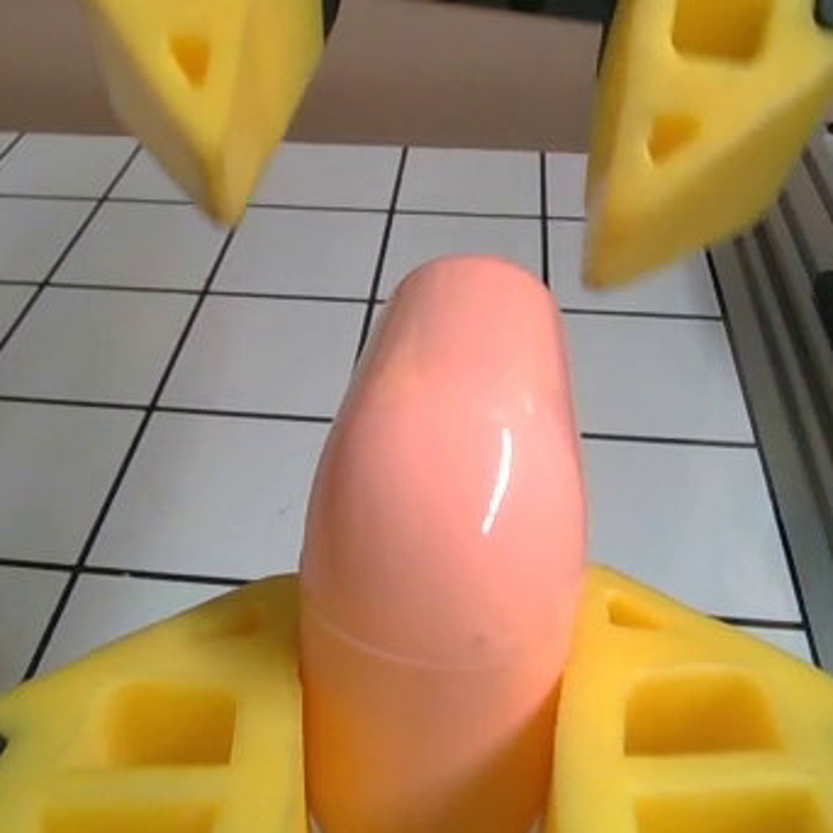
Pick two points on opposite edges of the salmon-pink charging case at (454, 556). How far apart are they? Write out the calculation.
Actual size ~ 2.0 cm
Edge pixels: (303, 556), (583, 556)
Size in pixels = 583 - 303 = 280 px
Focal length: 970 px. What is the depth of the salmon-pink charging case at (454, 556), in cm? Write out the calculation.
Depth = focal length * actual size / size in pixels = 970 * 2.0 / 280 = 6.9 cm
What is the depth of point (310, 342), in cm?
53.1
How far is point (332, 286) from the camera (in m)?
0.575
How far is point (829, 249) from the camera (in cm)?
59.6
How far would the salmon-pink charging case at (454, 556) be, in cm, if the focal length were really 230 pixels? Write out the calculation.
Depth = focal length * actual size / size in pixels = 230 * 2.0 / 280 = 1.6 cm
